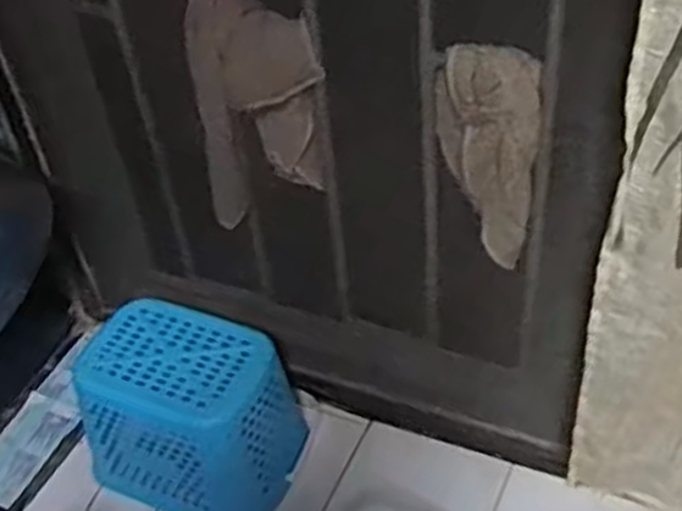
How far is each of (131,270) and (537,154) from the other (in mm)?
475

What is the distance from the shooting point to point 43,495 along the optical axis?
0.875m

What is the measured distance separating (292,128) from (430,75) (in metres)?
0.168

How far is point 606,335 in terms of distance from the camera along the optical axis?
63.4 cm

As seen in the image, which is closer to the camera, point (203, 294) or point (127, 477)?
point (127, 477)

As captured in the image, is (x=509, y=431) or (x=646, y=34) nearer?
(x=646, y=34)

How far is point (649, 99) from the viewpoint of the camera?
512 mm

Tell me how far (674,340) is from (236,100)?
425 millimetres

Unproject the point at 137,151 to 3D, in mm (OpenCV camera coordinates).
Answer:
(-211, -107, 947)

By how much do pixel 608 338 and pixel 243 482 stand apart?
1.166 ft

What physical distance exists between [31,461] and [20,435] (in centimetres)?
2.9

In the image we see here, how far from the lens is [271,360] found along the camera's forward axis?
80.6cm

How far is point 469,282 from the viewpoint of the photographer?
0.894 m

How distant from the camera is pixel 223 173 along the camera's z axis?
35.39 inches

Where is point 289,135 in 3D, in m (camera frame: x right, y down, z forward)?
(-0.049, -0.115, 0.884)

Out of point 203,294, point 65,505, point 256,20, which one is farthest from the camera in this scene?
point 203,294

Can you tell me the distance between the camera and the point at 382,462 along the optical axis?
875 mm

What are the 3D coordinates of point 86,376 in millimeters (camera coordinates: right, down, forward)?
(-223, 106, 798)

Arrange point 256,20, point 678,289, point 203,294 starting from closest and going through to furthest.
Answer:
point 678,289 → point 256,20 → point 203,294

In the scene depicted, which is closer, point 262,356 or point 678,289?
point 678,289

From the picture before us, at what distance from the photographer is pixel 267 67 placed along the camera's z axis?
0.795 m

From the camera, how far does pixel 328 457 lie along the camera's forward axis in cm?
87.9

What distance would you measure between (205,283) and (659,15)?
653 millimetres
